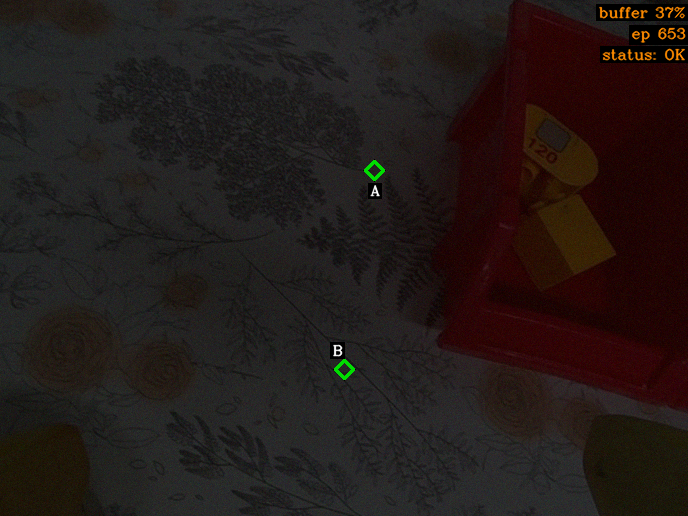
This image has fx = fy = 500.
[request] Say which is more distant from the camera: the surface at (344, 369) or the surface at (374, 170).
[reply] surface at (374, 170)
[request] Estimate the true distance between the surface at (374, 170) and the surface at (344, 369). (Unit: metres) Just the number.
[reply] 0.120
